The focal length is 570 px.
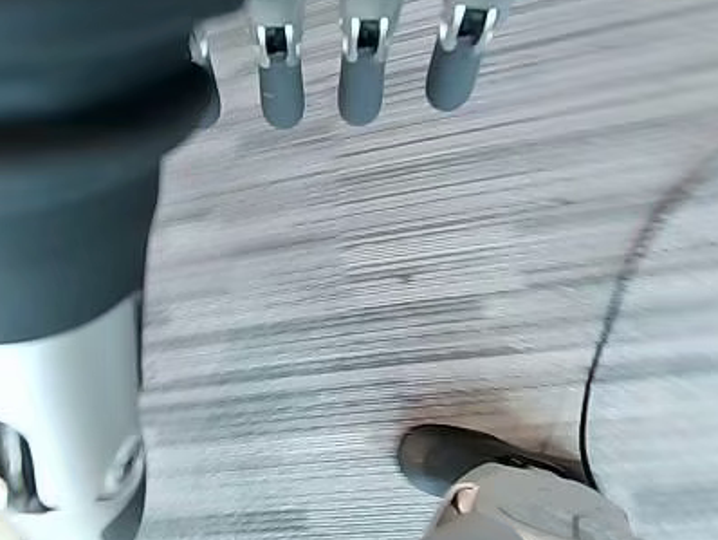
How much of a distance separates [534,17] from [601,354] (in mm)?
369

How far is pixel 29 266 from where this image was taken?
5.8cm

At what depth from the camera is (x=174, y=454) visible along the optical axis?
630mm

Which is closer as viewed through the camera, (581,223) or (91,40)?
(91,40)

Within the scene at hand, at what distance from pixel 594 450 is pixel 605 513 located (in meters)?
0.20

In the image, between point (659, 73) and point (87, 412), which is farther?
point (659, 73)

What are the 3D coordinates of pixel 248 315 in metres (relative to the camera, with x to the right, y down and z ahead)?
(-0.126, 0.052, 0.646)

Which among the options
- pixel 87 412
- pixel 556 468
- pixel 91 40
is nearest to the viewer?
pixel 91 40

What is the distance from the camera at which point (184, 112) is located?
0.205 feet

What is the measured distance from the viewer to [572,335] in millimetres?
617

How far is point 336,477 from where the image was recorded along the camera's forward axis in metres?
0.61

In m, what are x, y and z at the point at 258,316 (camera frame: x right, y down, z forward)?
(-0.114, 0.053, 0.645)

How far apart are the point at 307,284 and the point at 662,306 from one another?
0.34 metres

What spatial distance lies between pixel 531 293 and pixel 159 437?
430 mm

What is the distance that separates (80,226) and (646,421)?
0.63 meters

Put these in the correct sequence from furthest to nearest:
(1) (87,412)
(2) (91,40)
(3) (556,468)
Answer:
(3) (556,468)
(1) (87,412)
(2) (91,40)

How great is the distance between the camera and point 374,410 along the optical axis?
2.039 feet

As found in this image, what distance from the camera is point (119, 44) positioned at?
0.164 ft

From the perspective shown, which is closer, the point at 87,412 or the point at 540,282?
the point at 87,412

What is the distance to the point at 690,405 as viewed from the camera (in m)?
0.60

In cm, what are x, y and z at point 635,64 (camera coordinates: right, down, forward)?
(28.4, -21.8, 65.1)

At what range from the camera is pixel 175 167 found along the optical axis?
0.69 m
